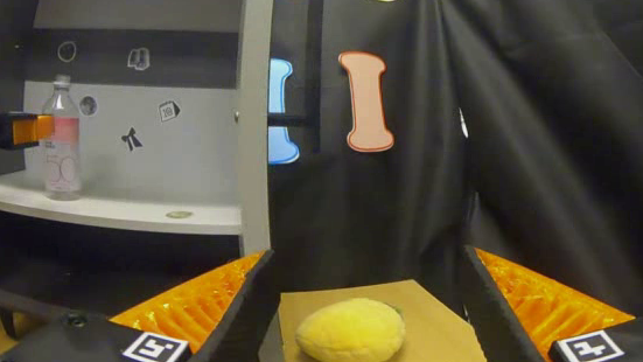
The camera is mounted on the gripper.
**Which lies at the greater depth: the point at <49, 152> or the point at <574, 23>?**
point at <574, 23>

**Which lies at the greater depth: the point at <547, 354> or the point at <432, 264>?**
point at <432, 264>

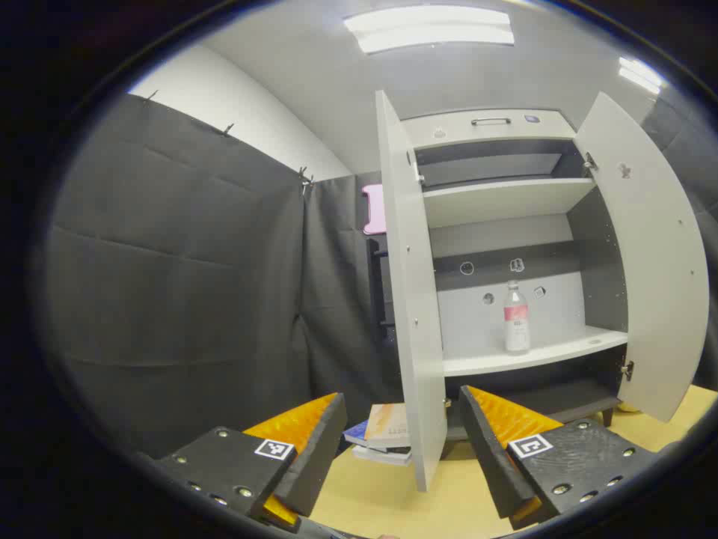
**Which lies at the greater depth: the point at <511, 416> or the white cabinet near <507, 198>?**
white cabinet near <507, 198>

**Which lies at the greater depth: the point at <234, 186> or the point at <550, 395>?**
point at <234, 186>

